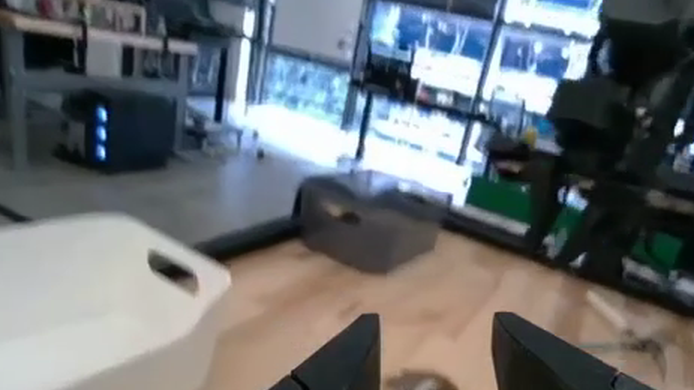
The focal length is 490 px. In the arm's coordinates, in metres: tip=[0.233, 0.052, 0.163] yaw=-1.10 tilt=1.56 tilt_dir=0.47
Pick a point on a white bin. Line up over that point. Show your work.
White bin: at (62, 341)
Spot straight below the gripper: below the image
Error right in the image ≈ -0.208 m
Error up in the image ≈ 0.197 m
Image right, in the arm's axes = (cos(yaw), sin(yaw)) = (cos(-1.10), sin(-1.10)) = (0.454, -0.891)
Image up, in the arm's axes = (-sin(yaw), cos(yaw)) = (0.891, 0.454)
Move = error right × image right + error up × image up = -0.208 × (0.454, -0.891) + 0.197 × (0.891, 0.454) = (0.081, 0.275) m
Target = tip + move = (0.233, 0.052) + (0.081, 0.275) = (0.314, 0.327) m
Length of the move = √(0.081² + 0.275²) = 0.287 m
Lined up before the move (within 0.02 m)? 0.287 ≥ 0.02, so no
